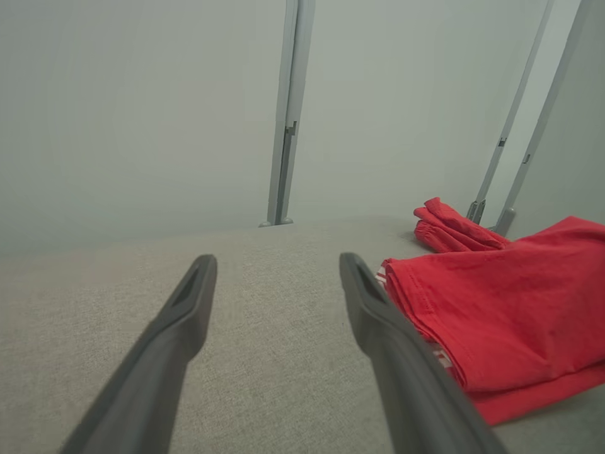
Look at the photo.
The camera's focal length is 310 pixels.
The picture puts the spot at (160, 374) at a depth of 5.8 cm.
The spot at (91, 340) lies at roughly 22.2 cm from the camera.
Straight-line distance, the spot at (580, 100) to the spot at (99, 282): 138.8 cm.
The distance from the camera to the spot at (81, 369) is 19.8 cm.
